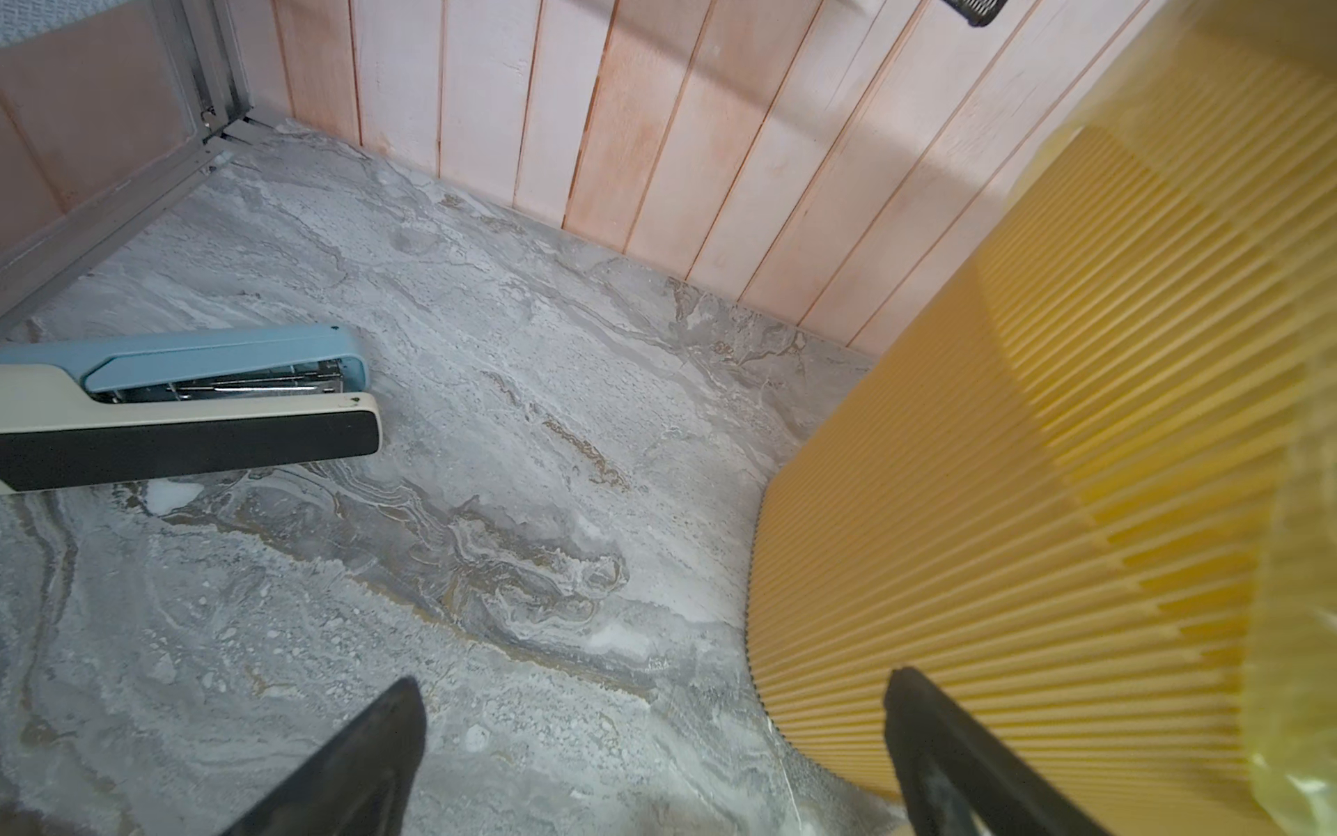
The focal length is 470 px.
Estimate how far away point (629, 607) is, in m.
0.273
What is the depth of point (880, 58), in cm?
36.1
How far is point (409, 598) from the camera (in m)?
0.234
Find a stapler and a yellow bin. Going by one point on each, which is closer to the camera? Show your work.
Stapler: at (192, 402), depth ≈ 21.5 cm
Yellow bin: at (1014, 529), depth ≈ 14.1 cm
Compare the depths: 14.1 < 21.5
Closer to the camera: yellow bin
